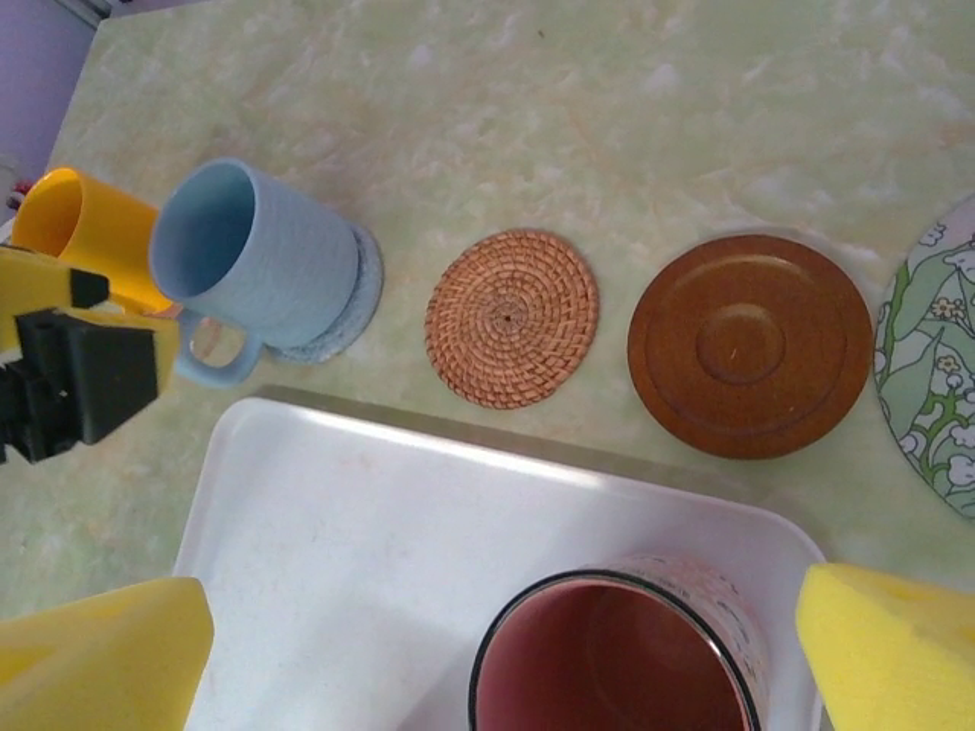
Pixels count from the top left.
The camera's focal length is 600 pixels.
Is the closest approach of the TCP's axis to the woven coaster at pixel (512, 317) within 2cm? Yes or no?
No.

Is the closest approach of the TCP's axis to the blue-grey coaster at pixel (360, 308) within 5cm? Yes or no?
No.

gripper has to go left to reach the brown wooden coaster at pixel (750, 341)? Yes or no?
No.

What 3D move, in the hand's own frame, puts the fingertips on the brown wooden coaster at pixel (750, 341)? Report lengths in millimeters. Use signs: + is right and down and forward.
123, 37, 195

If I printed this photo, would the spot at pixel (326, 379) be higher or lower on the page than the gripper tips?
Higher.

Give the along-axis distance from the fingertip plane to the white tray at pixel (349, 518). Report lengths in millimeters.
221

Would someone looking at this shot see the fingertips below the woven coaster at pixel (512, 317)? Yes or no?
Yes.

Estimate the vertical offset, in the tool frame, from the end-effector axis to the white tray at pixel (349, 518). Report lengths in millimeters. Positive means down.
164

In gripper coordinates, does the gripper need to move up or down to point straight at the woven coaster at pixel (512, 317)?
down

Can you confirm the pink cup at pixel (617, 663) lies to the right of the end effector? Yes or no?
Yes.

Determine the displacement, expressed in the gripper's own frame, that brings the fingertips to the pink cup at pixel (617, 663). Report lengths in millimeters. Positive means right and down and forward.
57, 168, 122

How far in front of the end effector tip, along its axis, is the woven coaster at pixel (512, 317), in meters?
0.255

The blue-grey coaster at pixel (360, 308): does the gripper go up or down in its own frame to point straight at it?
down

